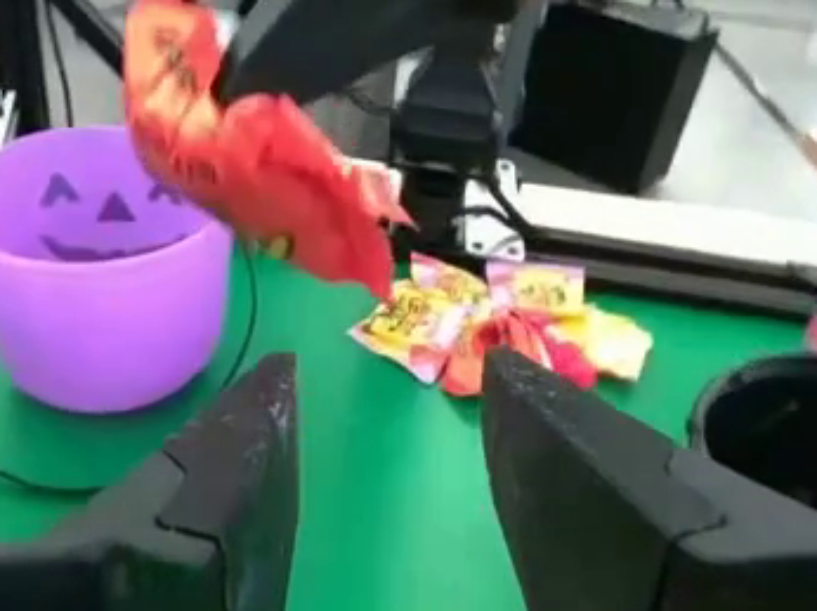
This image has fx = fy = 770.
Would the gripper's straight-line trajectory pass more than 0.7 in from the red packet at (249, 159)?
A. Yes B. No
A.
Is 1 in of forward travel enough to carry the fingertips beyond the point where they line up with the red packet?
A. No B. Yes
A.
